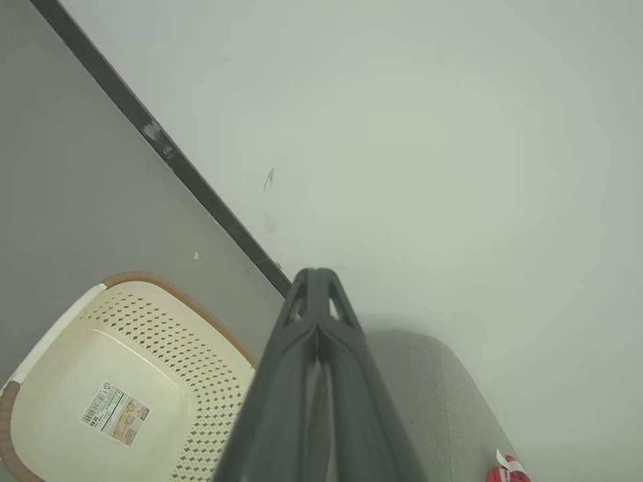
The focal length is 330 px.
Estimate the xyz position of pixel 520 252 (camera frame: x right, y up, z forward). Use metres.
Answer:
(0.375, -0.021, 0.608)

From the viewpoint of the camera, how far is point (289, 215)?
2.230ft

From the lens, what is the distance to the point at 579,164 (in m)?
0.490

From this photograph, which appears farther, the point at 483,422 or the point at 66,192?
the point at 483,422

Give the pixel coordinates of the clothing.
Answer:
(508, 470)

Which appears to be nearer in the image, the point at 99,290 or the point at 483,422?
the point at 99,290

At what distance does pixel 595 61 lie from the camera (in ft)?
1.333

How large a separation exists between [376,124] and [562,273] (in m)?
0.458

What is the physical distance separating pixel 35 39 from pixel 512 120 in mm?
784

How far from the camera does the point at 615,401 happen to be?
79.9cm

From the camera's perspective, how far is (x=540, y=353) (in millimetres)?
754

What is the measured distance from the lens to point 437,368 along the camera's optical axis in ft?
2.105

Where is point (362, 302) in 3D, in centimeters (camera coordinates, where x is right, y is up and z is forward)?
(10.0, -14.8, 78.2)

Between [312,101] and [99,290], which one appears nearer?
[99,290]

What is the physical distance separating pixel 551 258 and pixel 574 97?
0.296 m

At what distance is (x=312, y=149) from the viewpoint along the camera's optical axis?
58.4 centimetres

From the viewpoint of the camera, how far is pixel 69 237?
0.461 meters

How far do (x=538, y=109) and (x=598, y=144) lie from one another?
4.28 inches
